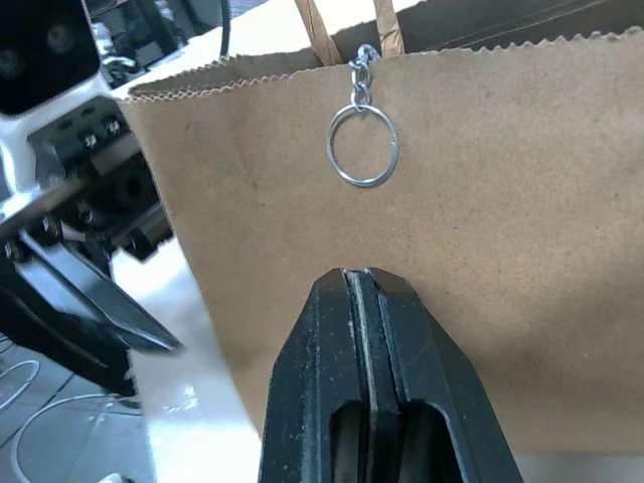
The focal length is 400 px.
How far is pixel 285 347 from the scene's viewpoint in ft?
0.23

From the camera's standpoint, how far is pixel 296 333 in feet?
0.24

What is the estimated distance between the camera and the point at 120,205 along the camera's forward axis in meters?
0.15

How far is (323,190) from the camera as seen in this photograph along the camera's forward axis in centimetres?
9.8

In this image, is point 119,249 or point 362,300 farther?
point 119,249

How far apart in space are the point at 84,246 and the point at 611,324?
6.00 inches

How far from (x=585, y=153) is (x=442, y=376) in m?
0.05

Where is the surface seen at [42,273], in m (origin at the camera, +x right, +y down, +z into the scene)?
(-0.091, 0.010, 0.130)

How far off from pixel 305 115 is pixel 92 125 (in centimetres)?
9.4

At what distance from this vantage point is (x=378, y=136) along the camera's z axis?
3.51 inches

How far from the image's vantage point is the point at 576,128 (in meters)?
0.07

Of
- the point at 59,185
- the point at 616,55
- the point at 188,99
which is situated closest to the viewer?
the point at 616,55

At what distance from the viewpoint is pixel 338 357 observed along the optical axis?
6.3cm

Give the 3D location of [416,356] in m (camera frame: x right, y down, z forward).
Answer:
(0.016, 0.018, 0.063)

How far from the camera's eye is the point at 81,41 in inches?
5.14

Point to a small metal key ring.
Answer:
(362, 146)

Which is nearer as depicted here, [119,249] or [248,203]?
[248,203]

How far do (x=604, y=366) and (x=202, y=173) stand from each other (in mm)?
106
